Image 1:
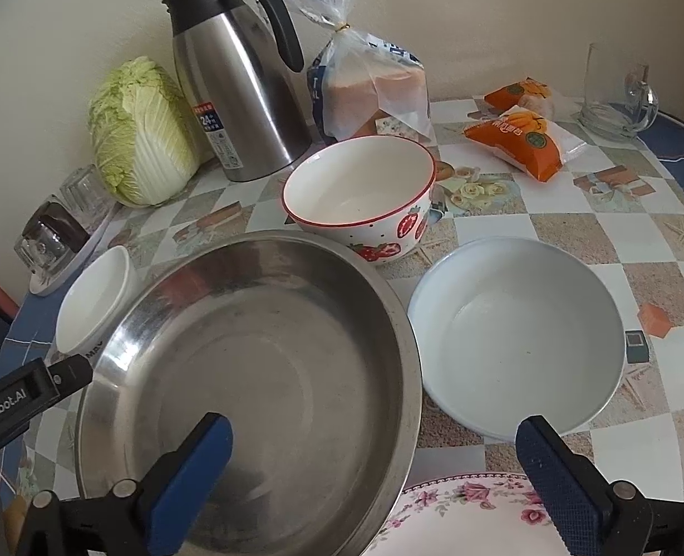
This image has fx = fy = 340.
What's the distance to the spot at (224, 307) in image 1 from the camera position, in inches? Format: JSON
{"estimate_in": 9}
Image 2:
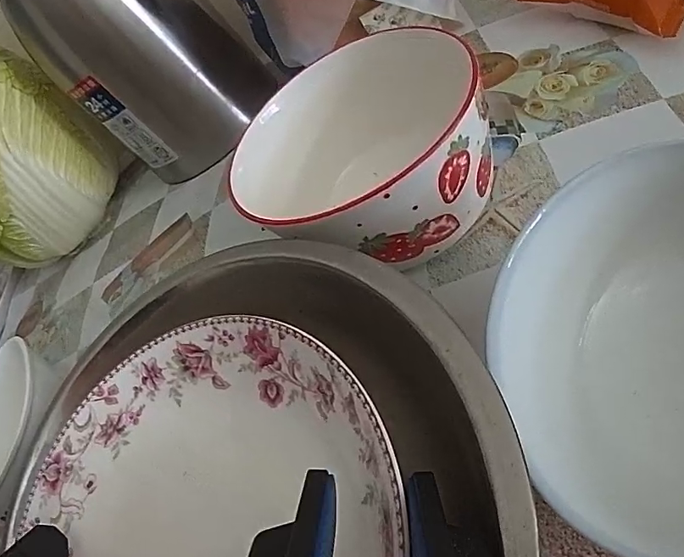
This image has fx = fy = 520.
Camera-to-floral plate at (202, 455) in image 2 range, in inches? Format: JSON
{"estimate_in": 7}
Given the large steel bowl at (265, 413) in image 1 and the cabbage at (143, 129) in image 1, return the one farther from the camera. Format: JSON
{"estimate": "cabbage"}
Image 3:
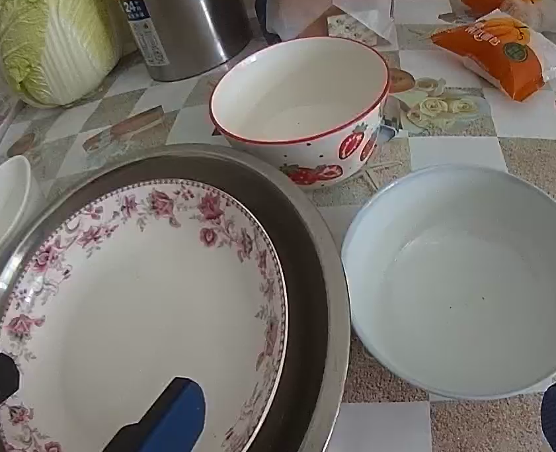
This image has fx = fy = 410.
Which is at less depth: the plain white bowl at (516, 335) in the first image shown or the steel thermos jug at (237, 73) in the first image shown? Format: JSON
{"estimate": "plain white bowl"}
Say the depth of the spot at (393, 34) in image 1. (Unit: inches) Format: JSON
{"estimate_in": 15}
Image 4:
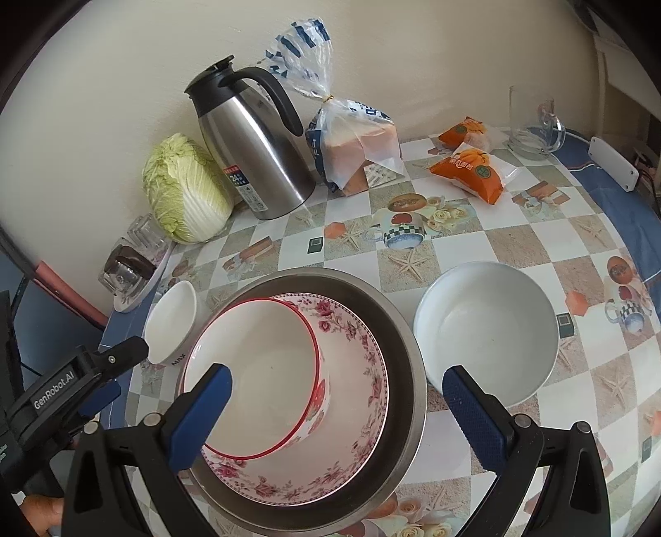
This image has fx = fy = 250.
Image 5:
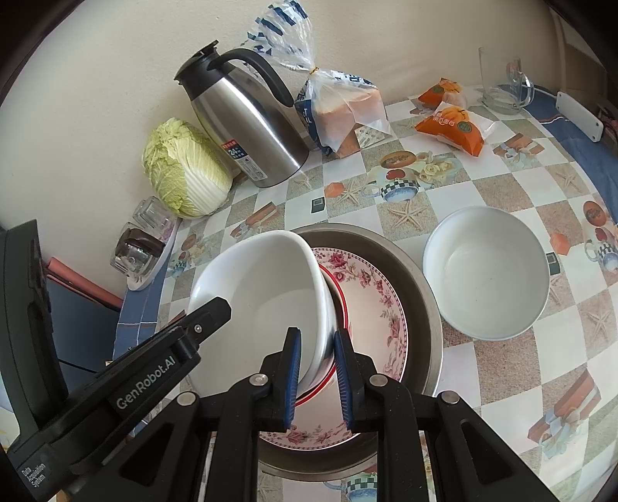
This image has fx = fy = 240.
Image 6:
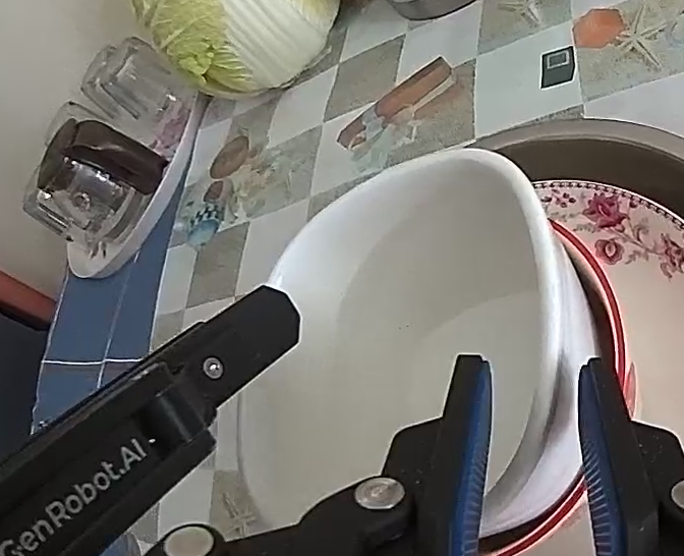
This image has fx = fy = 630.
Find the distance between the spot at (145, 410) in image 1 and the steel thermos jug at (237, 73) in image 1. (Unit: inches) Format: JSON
{"estimate_in": 13}
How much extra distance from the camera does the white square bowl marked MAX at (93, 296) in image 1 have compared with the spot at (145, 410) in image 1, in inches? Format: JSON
{"estimate_in": 4}
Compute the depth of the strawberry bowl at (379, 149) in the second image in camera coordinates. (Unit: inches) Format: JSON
{"estimate_in": 10}
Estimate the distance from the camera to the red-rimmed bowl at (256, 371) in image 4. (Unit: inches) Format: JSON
{"estimate_in": 8}
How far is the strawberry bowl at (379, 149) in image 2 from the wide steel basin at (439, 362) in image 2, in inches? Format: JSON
{"estimate_in": 7}
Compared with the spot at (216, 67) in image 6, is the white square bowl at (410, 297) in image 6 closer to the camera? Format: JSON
{"estimate": true}
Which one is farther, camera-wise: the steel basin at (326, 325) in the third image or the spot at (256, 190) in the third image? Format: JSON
{"estimate": "spot at (256, 190) in the third image"}
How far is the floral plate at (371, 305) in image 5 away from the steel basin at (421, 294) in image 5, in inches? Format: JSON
{"estimate_in": 2}
